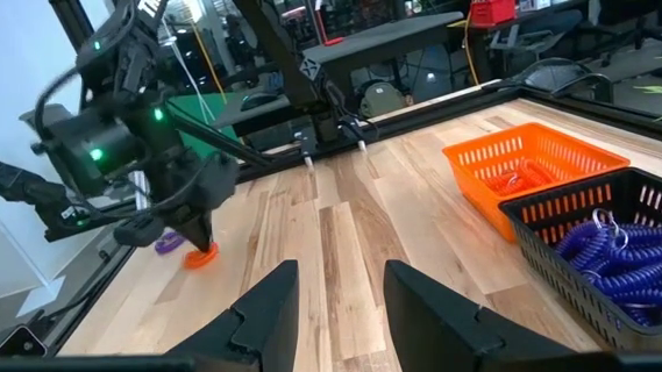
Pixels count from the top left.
**Question:** how much further forward from the jaw tips to the black basket at (628,192)
Answer in a sentence.
**Answer:** The forward distance from the fingertips along the approach axis to the black basket at (628,192) is 195 mm.

**Question:** how much further forward from the jaw tips to the orange basket at (531,149)
Answer in a sentence.
**Answer:** The forward distance from the fingertips along the approach axis to the orange basket at (531,149) is 340 mm.

**Question:** How far should the hand move laterally to line up with the black basket at (628,192)? Answer in a sentence.
**Answer:** The left-right offset of the black basket at (628,192) with respect to the end effector is 248 mm right.

**Question:** Is the orange basket at (531,149) found on the right side of the jaws from the camera's view?
**Answer:** Yes

